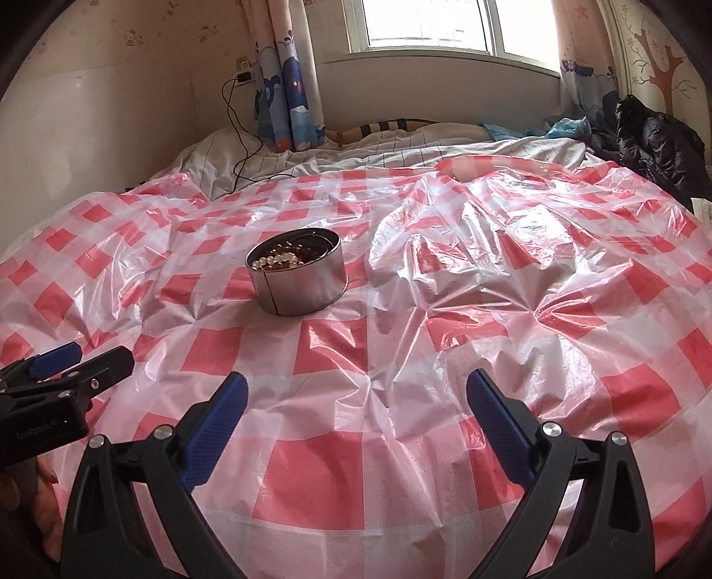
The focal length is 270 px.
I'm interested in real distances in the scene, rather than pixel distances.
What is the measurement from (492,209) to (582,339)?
0.874 ft

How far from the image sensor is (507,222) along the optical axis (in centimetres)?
33.1

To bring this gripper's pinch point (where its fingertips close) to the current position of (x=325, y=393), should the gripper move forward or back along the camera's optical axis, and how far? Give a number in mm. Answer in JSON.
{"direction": "forward", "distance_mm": 43}

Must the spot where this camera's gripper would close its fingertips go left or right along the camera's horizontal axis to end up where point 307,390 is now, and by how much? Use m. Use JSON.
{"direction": "left", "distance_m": 0.035}

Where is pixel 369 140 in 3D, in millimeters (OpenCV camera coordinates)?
(43, -568, 864)

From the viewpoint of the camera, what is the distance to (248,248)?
1.181 ft

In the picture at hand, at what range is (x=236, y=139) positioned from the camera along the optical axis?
773 millimetres

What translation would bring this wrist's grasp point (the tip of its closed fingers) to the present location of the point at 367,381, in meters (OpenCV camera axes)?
(0.005, 0.018, 0.046)

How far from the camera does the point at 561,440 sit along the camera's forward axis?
0.05 metres

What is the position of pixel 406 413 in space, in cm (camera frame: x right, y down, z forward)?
(2.7, 6.2, 13.7)

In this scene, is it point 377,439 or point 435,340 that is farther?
point 435,340

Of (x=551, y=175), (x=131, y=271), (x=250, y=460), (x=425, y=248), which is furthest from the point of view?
(x=551, y=175)

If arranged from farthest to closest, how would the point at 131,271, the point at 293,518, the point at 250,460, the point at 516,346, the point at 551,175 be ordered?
the point at 551,175 > the point at 131,271 > the point at 516,346 > the point at 250,460 > the point at 293,518

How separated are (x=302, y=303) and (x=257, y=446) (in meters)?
0.14

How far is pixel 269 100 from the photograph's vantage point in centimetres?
73.5

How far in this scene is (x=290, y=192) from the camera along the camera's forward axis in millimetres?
578

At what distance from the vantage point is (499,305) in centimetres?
21.7

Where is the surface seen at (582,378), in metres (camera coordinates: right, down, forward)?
(0.149, 0.053, 0.130)

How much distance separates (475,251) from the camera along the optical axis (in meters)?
0.27

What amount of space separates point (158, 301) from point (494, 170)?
27.54 inches

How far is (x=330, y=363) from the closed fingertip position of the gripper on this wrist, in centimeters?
6.9

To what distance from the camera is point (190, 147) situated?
73.1 centimetres

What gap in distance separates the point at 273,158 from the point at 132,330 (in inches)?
29.09

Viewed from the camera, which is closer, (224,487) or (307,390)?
(224,487)

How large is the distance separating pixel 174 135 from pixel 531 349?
1303 millimetres

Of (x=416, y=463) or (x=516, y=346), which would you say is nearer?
(x=416, y=463)

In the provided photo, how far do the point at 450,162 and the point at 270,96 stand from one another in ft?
2.19
